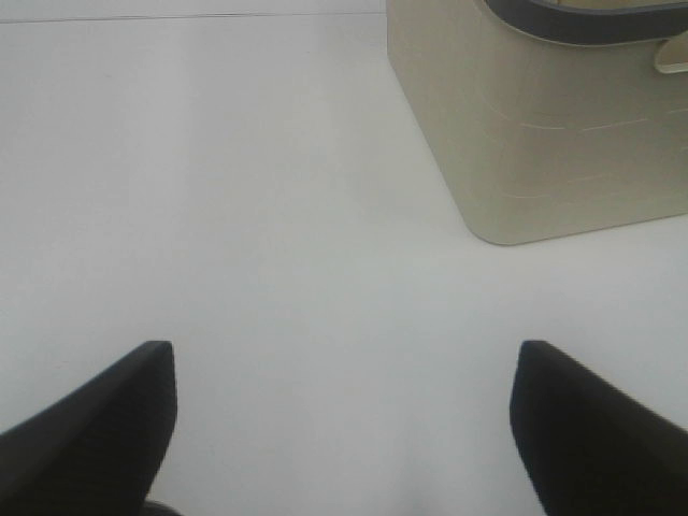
Q1. How far is the point at (374, 117) from where the picture was taken? Answer in inches.
A1. 21.8 inches

Q2. Is the beige box seen at (538, 129) further away from the camera than the point at (499, 227)? True or false?
A2. false

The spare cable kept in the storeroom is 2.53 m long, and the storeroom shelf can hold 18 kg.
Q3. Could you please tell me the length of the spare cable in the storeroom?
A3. The spare cable in the storeroom is 2.53 m long.

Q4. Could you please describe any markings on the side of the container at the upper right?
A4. Its side has a few thin, light-coloured lines running roughly horizontally across an otherwise plain surface.

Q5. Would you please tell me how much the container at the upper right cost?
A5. I'm sorry, but I can't tell its price from the photo.

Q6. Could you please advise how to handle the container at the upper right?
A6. It would be best to grip it securely by its rim or sides and keep it level, in case there is anything inside.

